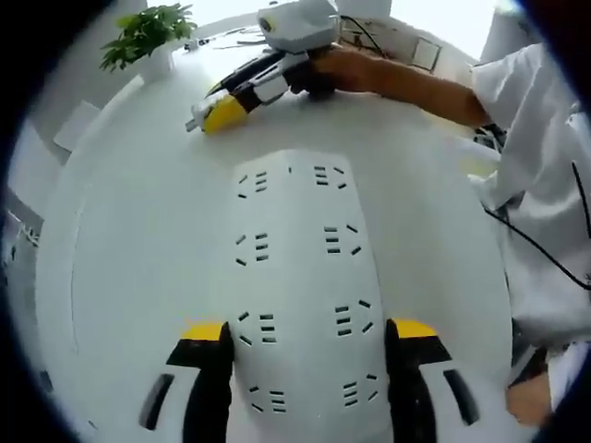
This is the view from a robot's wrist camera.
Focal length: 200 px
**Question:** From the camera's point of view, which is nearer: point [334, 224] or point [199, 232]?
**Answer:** point [334, 224]

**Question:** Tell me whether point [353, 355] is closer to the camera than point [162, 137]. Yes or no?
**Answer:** Yes.

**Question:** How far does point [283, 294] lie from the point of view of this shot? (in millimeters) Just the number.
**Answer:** 105

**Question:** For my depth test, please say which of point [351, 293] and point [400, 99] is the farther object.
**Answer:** point [400, 99]

